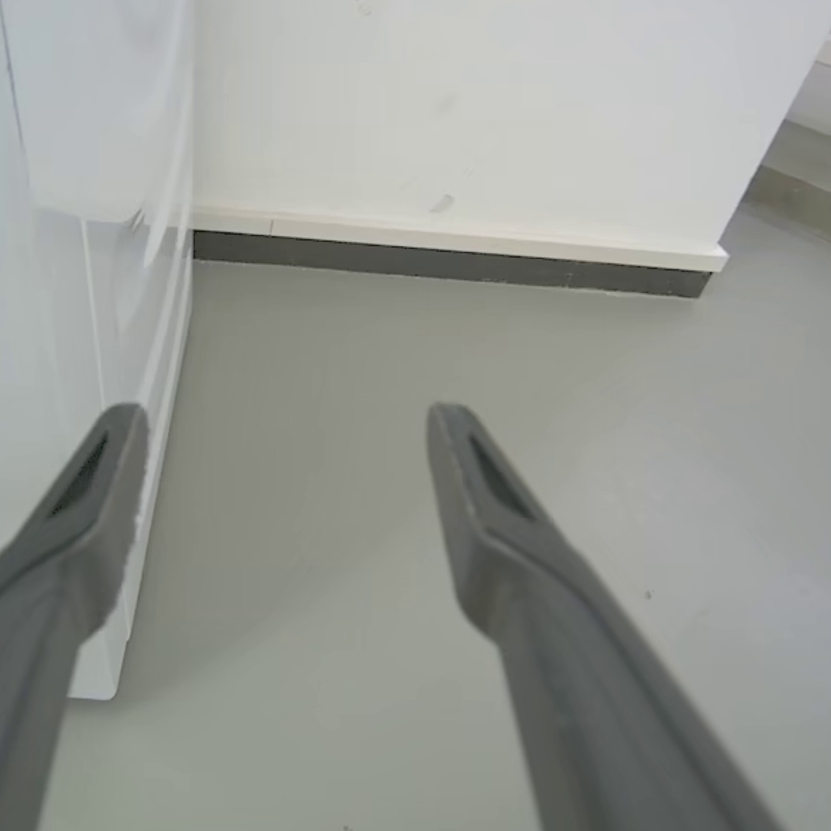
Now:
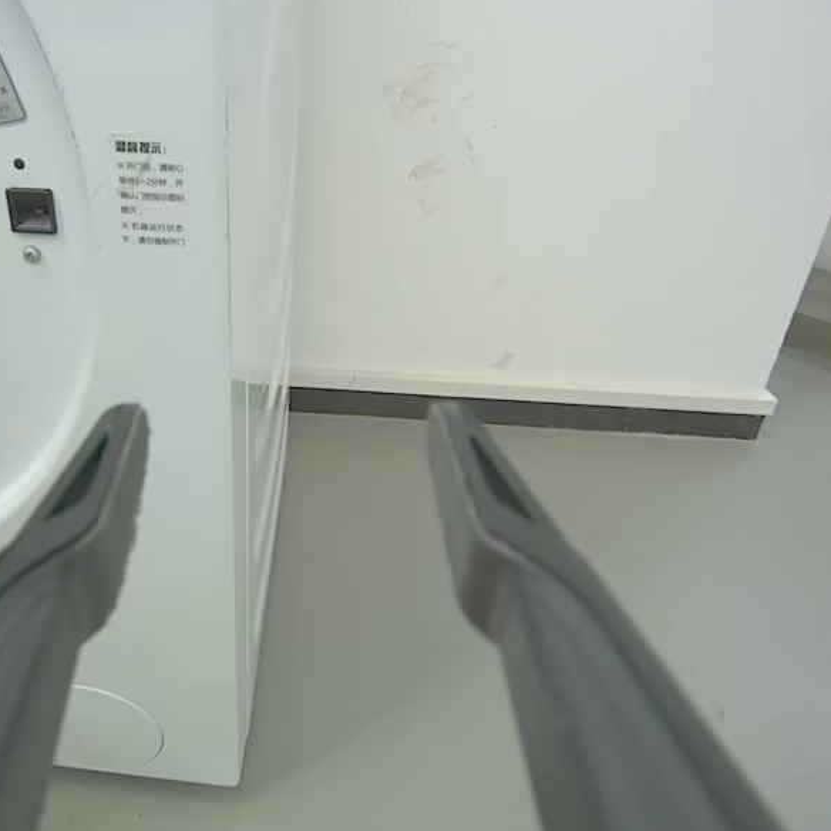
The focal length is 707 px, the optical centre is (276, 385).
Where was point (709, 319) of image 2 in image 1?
[672, 161]
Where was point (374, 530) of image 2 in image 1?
[286, 397]
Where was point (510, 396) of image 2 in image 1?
[445, 245]
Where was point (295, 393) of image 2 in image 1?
[198, 237]
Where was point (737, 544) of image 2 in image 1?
[675, 413]
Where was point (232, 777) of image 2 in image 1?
[108, 688]
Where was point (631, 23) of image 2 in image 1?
out of view
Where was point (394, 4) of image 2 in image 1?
out of view
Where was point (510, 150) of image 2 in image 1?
out of view
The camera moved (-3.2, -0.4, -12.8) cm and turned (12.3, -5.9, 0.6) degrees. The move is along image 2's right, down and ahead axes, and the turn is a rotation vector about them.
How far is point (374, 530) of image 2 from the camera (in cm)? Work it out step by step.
Match in image 1: (286, 397)
Lens distortion: small
Corrected for the turn = (286, 397) rotated by (-12.3, 5.9, -0.6) degrees = (362, 552)
Shift in y = 552 − 530 = 22 px
Pixels from centre = 552 − 385 = 167 px
Depth = (focal length × move down − pixels from centre × move ahead) / shift = (707 × (-0.4) − 167 × (-12.8)) / 22 = (-282.8 − (-2137.6)) / 22 = 1854.8 / 22 = 84.3 cm
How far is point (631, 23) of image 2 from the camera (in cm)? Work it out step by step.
Match in image 1: out of view, so can't triangulate
Depth by eye ≈ 77.7 cm
